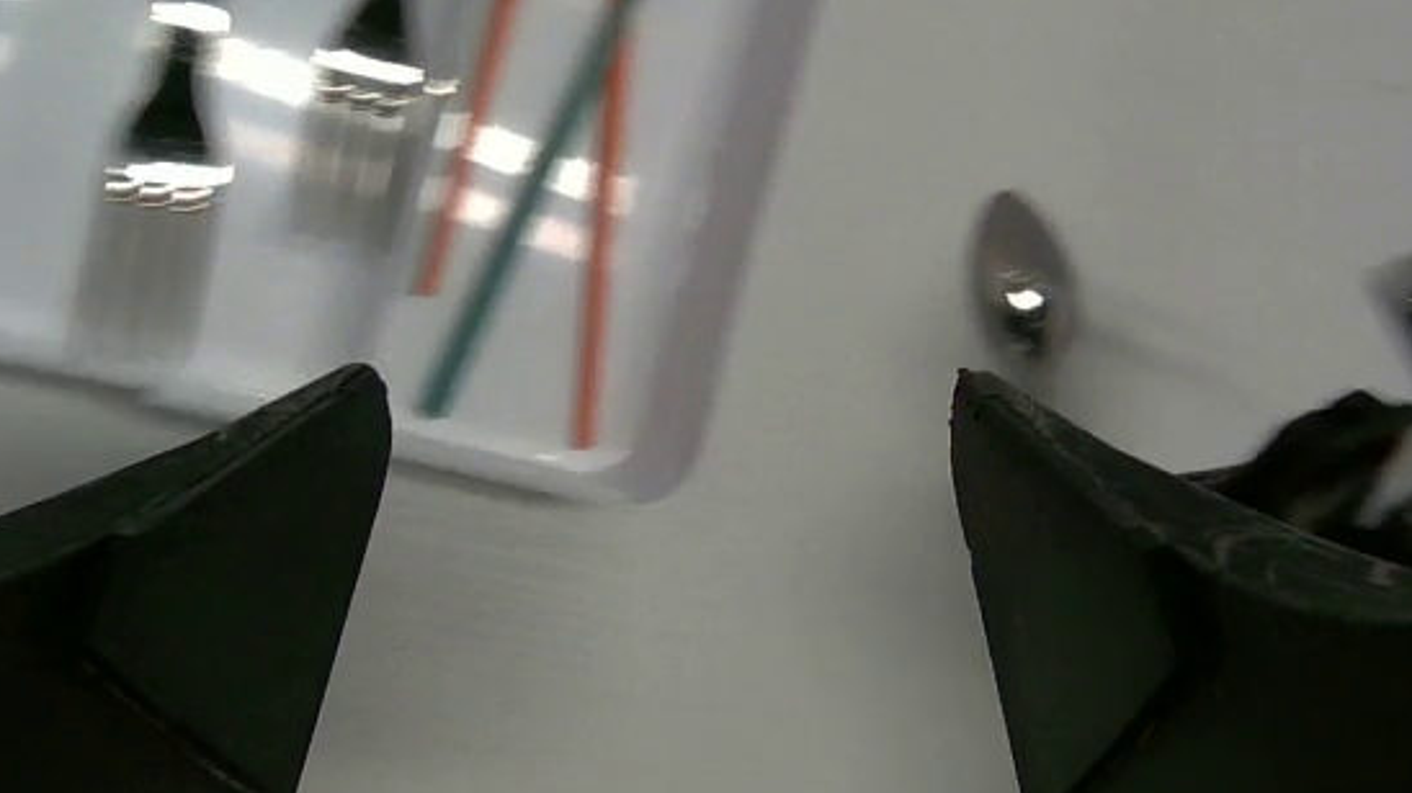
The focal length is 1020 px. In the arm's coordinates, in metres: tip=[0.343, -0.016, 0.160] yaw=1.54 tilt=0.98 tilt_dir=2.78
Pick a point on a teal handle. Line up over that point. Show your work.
Teal handle: pixel (449, 369)
Where the gripper would land: (454, 344)
Offset right in the image ≈ -0.002 m
Offset up in the image ≈ -0.007 m
Image right, in the arm's axes = (cos(yaw), sin(yaw)) = (cos(1.54), sin(1.54)) = (0.031, 1.000)
Image up, in the arm's axes = (-sin(yaw), cos(yaw)) = (-1.000, 0.031)
Move = offset right × image right + offset up × image up = -0.002 × (0.031, 1.000) + (-0.007) × (-1.000, 0.031) = (0.007, -0.002) m
Target = tip + move = (0.343, -0.016) + (0.007, -0.002) = (0.350, -0.018) m
Distance to move = √(0.007² + (-0.002)²) = 0.007 m
Lined up to begin with (within 0.02 m)? 0.007 < 0.02, so yes
